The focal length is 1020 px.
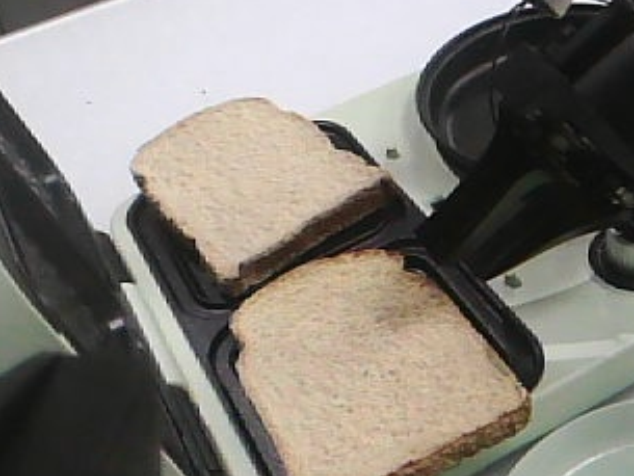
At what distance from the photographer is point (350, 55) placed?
0.774 m

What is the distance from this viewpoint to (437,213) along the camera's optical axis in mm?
423

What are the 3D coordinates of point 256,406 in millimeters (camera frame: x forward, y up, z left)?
(457, -74, 26)

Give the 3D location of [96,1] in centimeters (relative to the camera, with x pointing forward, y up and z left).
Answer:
(133.2, 30.2, 27.8)

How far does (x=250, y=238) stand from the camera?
53.6cm

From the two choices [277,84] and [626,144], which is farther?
[277,84]

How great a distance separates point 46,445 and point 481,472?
0.412 metres

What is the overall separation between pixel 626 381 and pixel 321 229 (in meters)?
0.175

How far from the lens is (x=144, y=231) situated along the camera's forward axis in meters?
0.580

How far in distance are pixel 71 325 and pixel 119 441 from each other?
276mm

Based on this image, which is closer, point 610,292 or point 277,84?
point 610,292

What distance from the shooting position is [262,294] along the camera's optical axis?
51.0 centimetres

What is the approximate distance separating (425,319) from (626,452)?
0.113 meters

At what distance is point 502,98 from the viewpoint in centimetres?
38.2

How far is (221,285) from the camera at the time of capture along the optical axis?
20.71 inches

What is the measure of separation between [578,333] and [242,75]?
40.3 cm

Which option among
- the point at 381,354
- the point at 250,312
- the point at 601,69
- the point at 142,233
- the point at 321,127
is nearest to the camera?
the point at 601,69

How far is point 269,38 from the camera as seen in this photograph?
813 millimetres

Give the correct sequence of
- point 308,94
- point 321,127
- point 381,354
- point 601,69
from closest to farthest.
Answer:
point 601,69
point 381,354
point 321,127
point 308,94

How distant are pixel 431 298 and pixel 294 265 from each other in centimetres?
8.8

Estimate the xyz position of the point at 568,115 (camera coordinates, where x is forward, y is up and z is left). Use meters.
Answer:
(0.368, 0.045, -0.093)

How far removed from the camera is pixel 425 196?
1.821ft

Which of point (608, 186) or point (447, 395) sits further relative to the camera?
point (447, 395)
